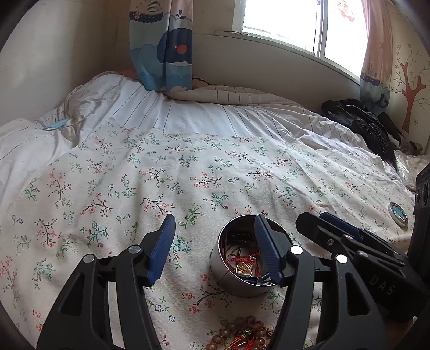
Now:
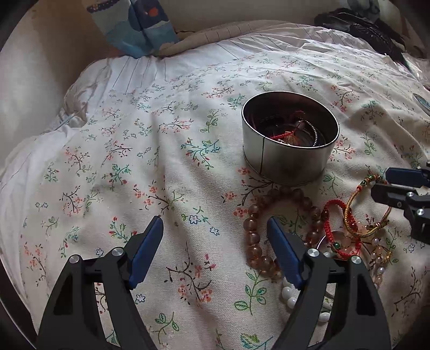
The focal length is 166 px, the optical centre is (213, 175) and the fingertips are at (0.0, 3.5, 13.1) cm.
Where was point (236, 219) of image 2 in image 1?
[190, 313]
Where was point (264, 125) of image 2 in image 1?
[234, 239]
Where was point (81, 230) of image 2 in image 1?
[55, 273]
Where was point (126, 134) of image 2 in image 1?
[110, 190]
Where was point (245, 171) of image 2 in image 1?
[206, 277]
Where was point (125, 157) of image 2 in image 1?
[105, 217]
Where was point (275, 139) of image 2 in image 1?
[238, 261]
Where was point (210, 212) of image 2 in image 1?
[171, 302]
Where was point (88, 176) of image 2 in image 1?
[65, 212]
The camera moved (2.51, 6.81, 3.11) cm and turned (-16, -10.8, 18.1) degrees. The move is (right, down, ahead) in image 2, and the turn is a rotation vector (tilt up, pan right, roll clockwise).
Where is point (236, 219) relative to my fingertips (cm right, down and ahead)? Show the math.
In image 1: (190, 313)
Lens distortion: too large to triangulate
Depth: about 13.6 cm
Right of the camera: about 2.0 cm
Down from the camera: about 3.8 cm
From the fingertips = (right, down, depth) - fingertips = (2.0, 3.8, 13.6) - (0.0, 3.5, 13.1) = (2.0, 0.3, 0.5) cm
Between the fingers? maybe
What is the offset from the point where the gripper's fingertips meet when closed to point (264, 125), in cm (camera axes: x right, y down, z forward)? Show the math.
In image 1: (234, 239)
Lens distortion: too large to triangulate
Depth: about 18.2 cm
Right of the camera: about 5.9 cm
Down from the camera: about -5.8 cm
From the fingertips = (right, down, depth) - fingertips = (5.9, -5.8, 18.2) - (0.0, 3.5, 13.1) = (5.9, -9.3, 5.1) cm
Between the fingers? no
